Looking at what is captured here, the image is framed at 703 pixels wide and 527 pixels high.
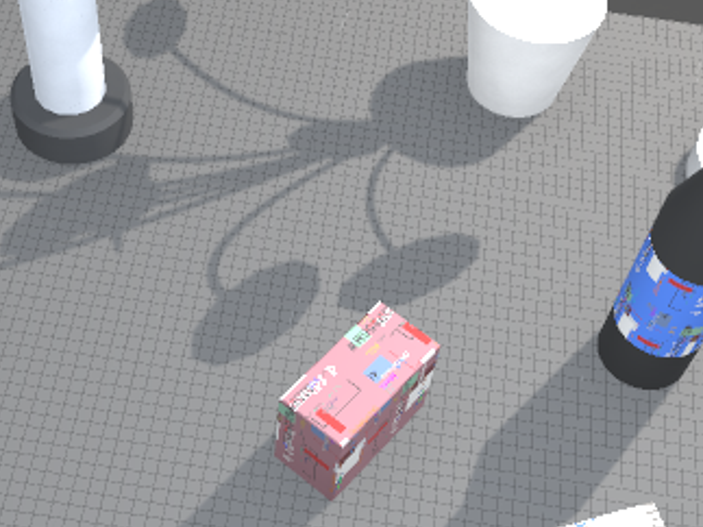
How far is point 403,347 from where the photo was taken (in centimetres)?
69.8

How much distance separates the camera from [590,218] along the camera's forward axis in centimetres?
86.2

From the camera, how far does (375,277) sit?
0.815 metres

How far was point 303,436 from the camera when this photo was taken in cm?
68.1

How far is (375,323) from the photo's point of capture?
0.706 m

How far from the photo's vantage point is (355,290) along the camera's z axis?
2.647 ft
